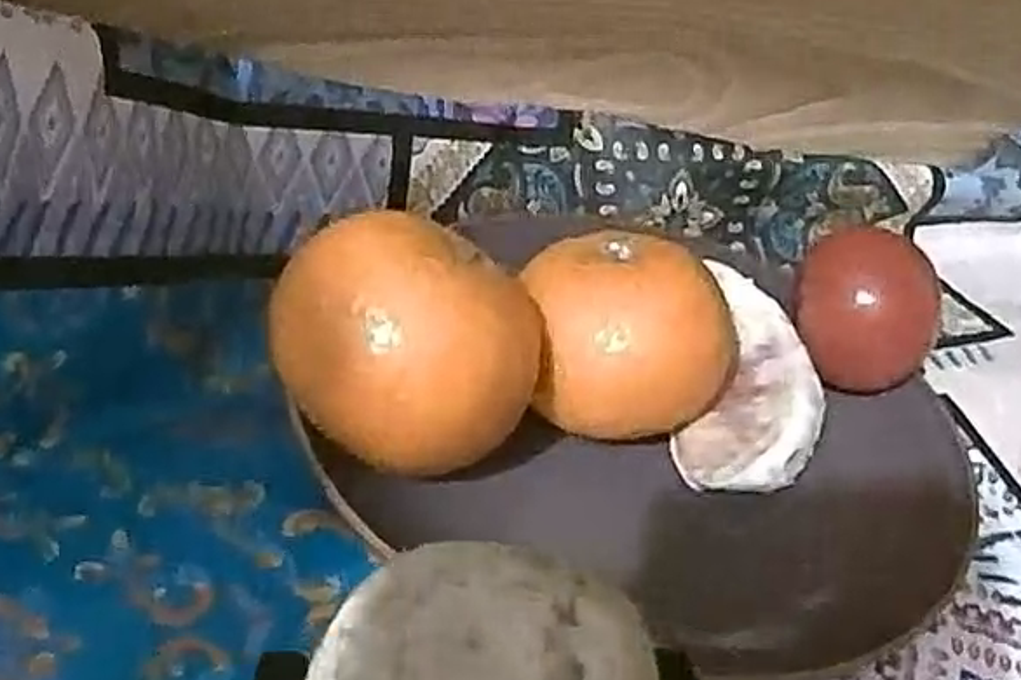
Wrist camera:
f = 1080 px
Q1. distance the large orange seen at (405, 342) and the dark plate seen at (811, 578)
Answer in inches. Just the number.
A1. 4.7

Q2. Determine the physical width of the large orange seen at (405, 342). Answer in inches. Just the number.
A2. 2.5

